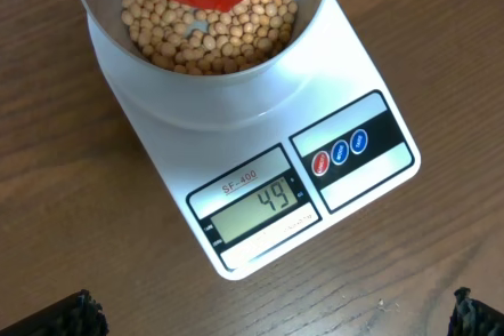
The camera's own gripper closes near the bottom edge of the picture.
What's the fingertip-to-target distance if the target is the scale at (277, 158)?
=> about 14.5 cm
